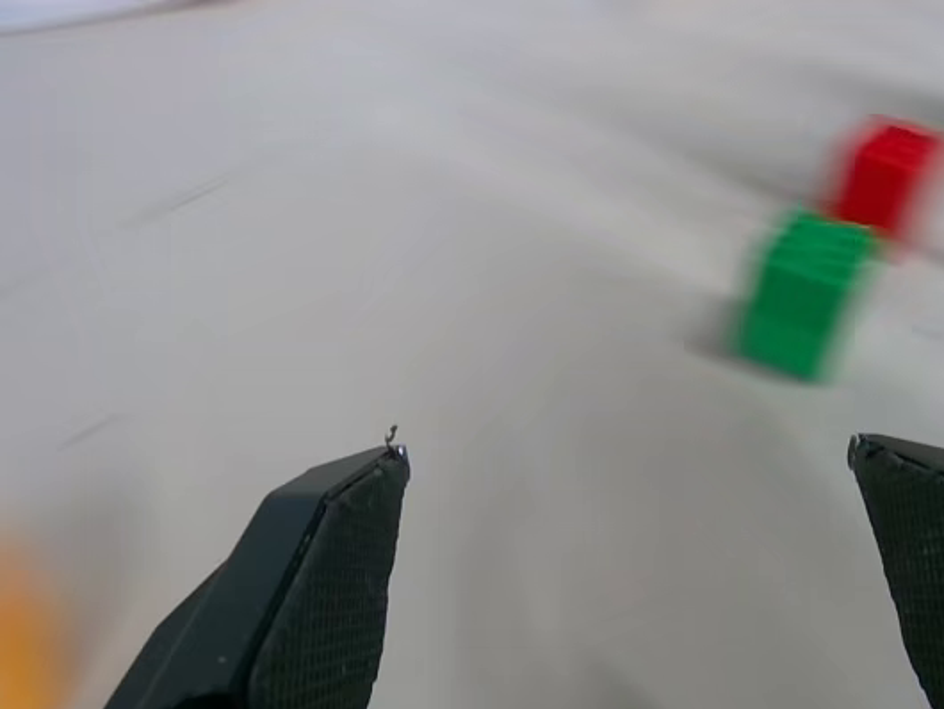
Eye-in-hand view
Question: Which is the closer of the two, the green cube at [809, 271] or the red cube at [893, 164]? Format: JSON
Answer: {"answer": "green cube"}

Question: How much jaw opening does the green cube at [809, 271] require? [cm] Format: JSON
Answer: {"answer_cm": 2.9}

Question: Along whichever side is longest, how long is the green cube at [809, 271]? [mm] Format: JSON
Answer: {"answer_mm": 48}

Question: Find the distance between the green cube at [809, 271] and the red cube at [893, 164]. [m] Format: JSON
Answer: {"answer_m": 0.084}

